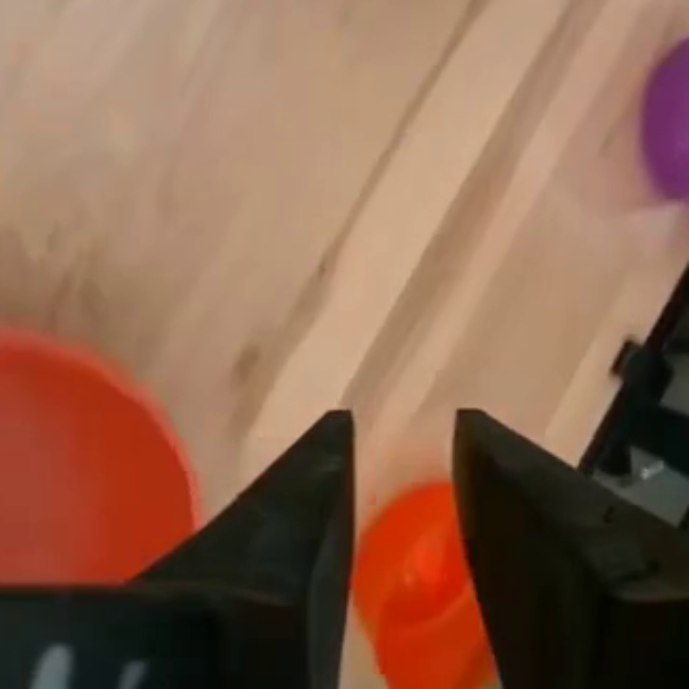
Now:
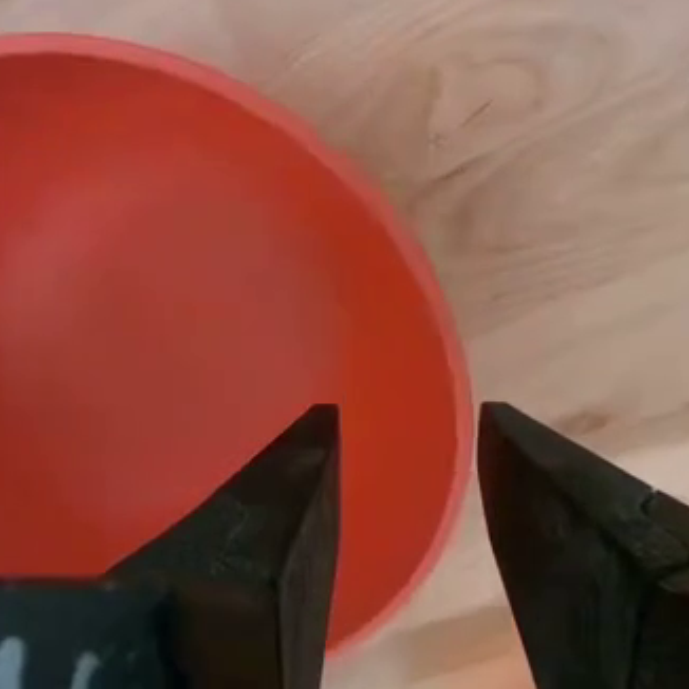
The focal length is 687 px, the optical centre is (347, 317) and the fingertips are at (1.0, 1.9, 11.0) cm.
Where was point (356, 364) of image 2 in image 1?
[89, 427]
